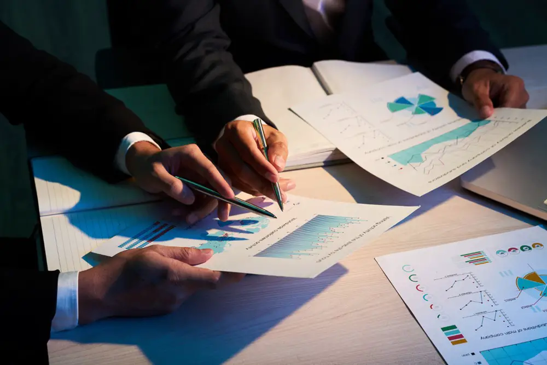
The pen @ [225, 199] and the data chart printout @ [270, 238] sit about 69 millimetres from each other.
As the crow flies, the white shirt cuff @ [66, 302] to point [206, 138] is 306 millimetres.
Of the two, the data chart printout @ [270, 238] and point [206, 138], the farther is point [206, 138].
From where the picture was taken, point [35, 173] is about 899 millimetres away.
Relative to point [182, 226], point [310, 140] is further back by 123 millimetres.
Seen from the camera, the white shirt cuff @ [66, 302] lies at a depth of 717 millimetres.
From the viewpoint of this photo, the pen @ [225, 199] is 811 millimetres away.
A string stretched from point [310, 140] to point [35, 173] would measure 317 millimetres.
